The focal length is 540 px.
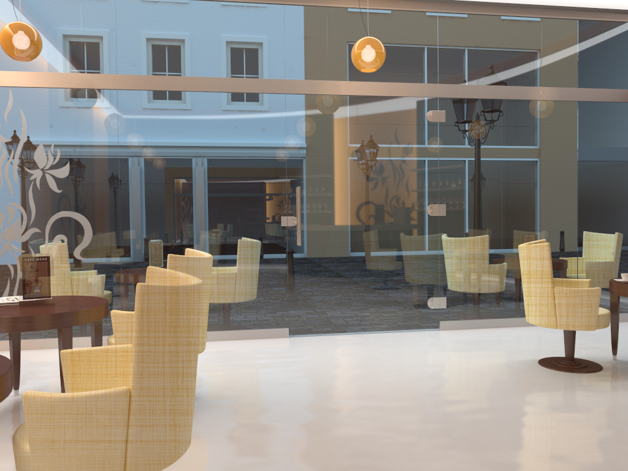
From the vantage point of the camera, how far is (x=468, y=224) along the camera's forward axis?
5895mm

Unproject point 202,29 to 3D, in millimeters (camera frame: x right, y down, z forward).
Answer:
(-1109, -2044, 5387)

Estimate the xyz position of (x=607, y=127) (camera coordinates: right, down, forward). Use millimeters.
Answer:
(3309, -1220, 6132)

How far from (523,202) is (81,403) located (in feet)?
17.5

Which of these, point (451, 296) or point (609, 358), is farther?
point (451, 296)

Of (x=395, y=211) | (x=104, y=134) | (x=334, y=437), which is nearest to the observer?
(x=334, y=437)

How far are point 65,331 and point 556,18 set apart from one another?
579cm

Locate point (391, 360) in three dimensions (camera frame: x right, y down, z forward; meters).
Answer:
(0.67, 1.07, 4.66)

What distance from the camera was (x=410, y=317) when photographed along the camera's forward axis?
5.82 meters

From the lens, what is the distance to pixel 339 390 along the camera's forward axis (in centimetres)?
386

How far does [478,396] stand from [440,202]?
8.52 ft

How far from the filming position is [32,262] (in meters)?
3.54

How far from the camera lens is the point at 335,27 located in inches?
221

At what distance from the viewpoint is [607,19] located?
6083 mm

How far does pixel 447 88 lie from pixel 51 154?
4.06 m

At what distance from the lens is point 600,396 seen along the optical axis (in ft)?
12.0

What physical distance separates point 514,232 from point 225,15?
3810 mm

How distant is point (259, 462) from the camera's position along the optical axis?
2.73 m

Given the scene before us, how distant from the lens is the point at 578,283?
4.67 metres

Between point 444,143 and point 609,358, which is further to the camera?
point 444,143

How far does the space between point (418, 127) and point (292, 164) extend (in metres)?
1.40

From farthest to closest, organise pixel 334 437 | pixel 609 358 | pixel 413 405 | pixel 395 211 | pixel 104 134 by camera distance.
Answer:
pixel 395 211 → pixel 104 134 → pixel 609 358 → pixel 413 405 → pixel 334 437

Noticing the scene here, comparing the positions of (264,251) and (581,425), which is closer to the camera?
(581,425)
